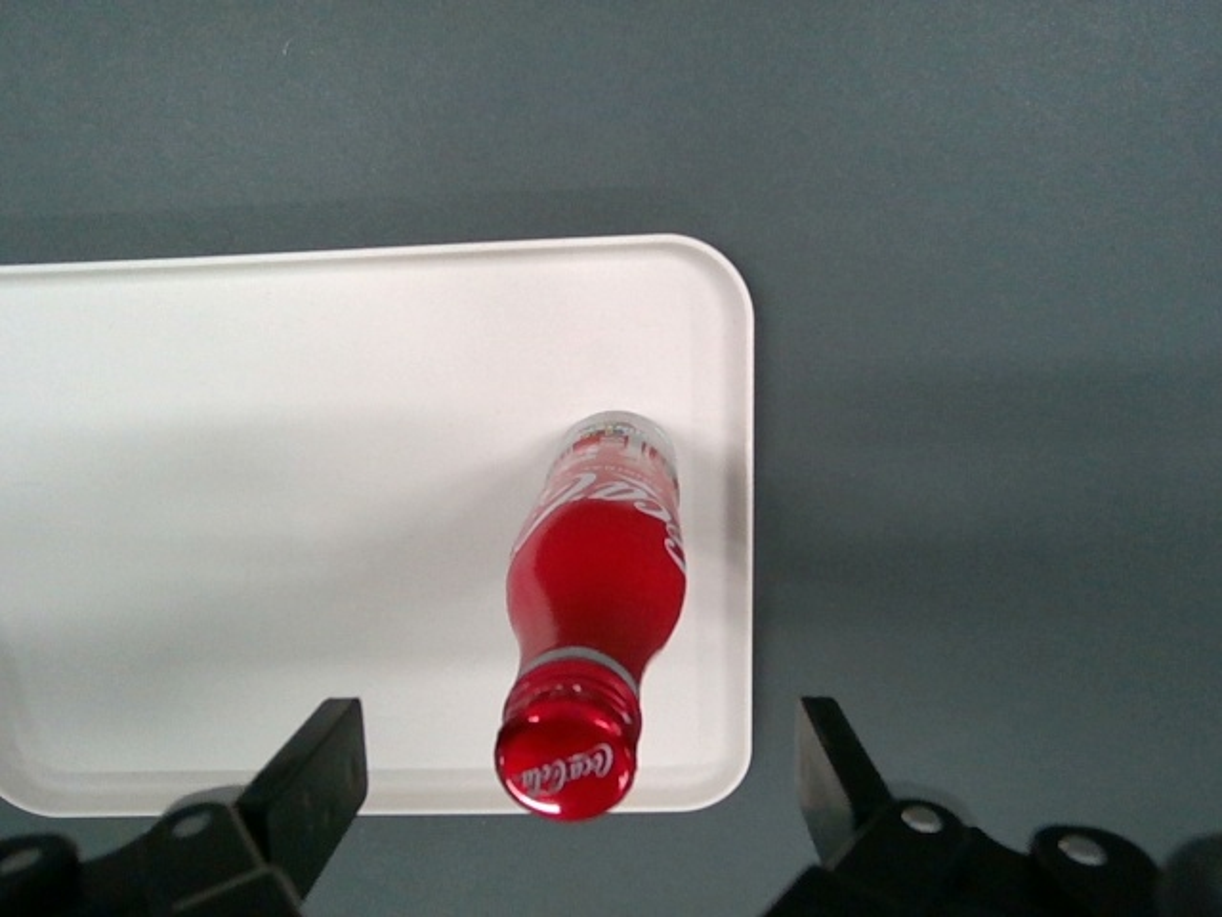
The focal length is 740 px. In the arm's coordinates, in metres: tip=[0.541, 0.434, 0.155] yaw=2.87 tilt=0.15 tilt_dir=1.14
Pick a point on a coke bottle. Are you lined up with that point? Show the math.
Coke bottle: at (594, 575)
Going straight down, the gripper lands at: (574, 711)
Offset right in the image: about 0.003 m
Offset up in the image: about 0.015 m
Image right, in the arm's axes = (cos(yaw), sin(yaw)) = (cos(2.87), sin(2.87)) = (-0.963, 0.268)
Image up, in the arm's axes = (-sin(yaw), cos(yaw)) = (-0.268, -0.963)
Move = offset right * image right + offset up * image up = 0.003 * (-0.963, 0.268) + 0.015 * (-0.268, -0.963) = (-0.007, -0.014) m
Target = tip + move = (0.541, 0.434) + (-0.007, -0.014) = (0.534, 0.420) m
Distance to move = sqrt((-0.007)^2 + (-0.014)^2) = 0.016 m
Lined up (within 0.02 m)? 0.016 < 0.02, so yes
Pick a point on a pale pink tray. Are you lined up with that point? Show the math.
Pale pink tray: at (287, 480)
Going straight down, the gripper lands at: (574, 711)
Offset right in the image: about -0.140 m
Offset up in the image: about 0.000 m
Image right, in the arm's axes = (cos(yaw), sin(yaw)) = (cos(2.87), sin(2.87)) = (-0.963, 0.268)
Image up, in the arm's axes = (-sin(yaw), cos(yaw)) = (-0.268, -0.963)
Move = offset right * image right + offset up * image up = -0.140 * (-0.963, 0.268) + 0.000 * (-0.268, -0.963) = (0.135, -0.038) m
Target = tip + move = (0.541, 0.434) + (0.135, -0.038) = (0.676, 0.396) m
Distance to move = sqrt(0.135^2 + (-0.038)^2) = 0.140 m
Lined up (within 0.02 m)? 0.140 >= 0.02, so no
